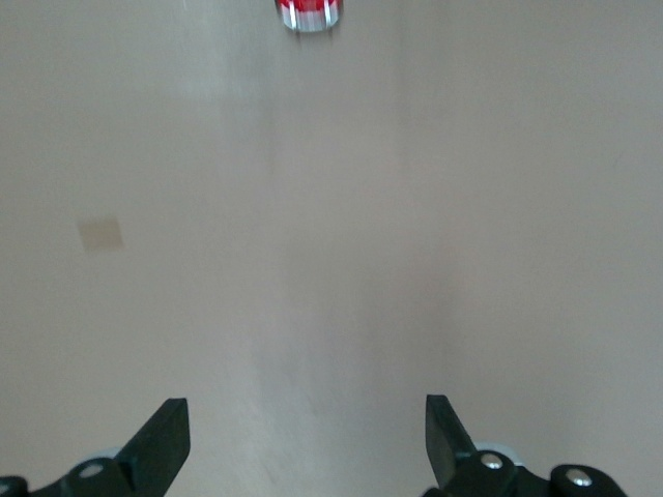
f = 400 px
Question: For the fingers to point straight at the car, how much horizontal and vertical travel is needed, in mm? Answer in JSON. Count right and up as positive.
Answer: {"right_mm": -13, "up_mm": 223}

Question: What forward advance puts the fingertips level with the car, in mm? Answer in JSON.
Answer: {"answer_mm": 146}

